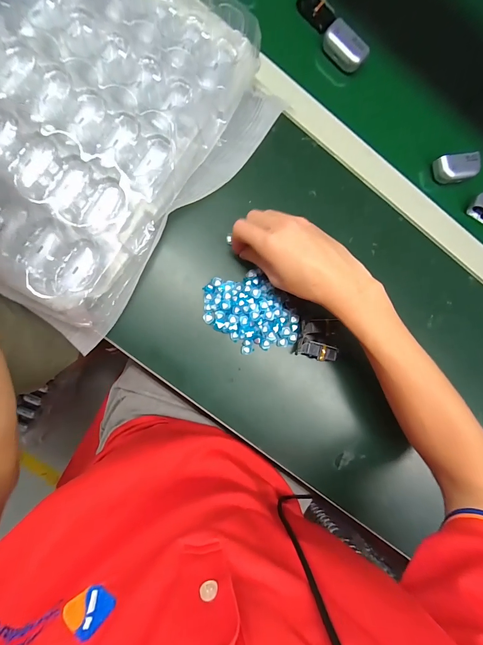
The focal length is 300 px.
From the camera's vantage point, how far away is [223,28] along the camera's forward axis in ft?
1.040

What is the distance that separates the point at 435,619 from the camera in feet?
0.687

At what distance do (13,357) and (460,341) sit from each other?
644 millimetres

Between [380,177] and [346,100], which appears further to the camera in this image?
[346,100]

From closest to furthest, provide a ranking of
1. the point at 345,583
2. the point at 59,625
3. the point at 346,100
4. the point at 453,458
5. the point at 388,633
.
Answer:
1. the point at 59,625
2. the point at 388,633
3. the point at 345,583
4. the point at 453,458
5. the point at 346,100

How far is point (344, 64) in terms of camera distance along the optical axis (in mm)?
386

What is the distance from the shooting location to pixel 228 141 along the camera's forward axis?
1.175 ft

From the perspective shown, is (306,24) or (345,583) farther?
(306,24)

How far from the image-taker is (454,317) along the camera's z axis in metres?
0.395

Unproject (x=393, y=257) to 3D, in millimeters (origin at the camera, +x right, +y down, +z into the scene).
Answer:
(197, -85, 386)

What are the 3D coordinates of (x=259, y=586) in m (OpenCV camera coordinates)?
(0.013, 0.185, 0.209)

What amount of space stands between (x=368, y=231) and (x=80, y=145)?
34.2 cm

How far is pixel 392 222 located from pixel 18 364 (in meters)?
0.586

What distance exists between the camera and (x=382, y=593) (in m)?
0.235

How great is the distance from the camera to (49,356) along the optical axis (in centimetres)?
52.3

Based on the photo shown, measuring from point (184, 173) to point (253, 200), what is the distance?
8.8cm

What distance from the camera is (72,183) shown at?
301 millimetres

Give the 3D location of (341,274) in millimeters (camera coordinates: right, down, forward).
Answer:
(90, -43, 270)

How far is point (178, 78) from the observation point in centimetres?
32.0

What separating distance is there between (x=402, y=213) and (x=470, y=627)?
399 millimetres

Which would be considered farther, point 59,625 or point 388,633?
point 388,633

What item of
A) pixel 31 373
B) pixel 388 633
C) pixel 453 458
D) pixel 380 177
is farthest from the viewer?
pixel 31 373

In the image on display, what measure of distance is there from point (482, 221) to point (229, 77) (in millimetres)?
380
